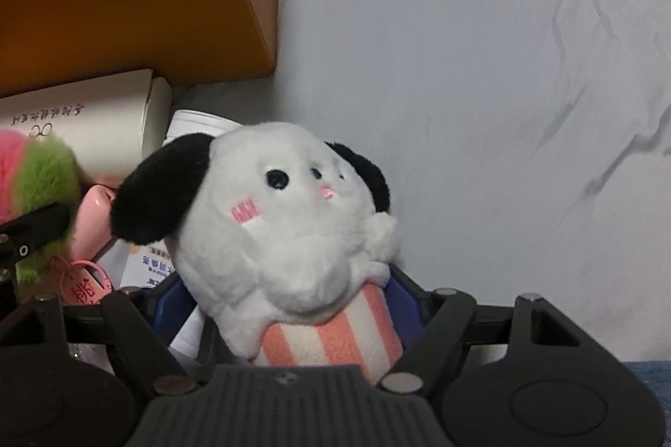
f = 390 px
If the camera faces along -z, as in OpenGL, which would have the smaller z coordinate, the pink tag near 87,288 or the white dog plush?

The pink tag.

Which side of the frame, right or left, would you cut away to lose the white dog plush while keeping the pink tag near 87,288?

Right.

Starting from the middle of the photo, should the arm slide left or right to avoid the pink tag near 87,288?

Right.

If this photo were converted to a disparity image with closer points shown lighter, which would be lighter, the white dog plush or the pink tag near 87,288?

The white dog plush.

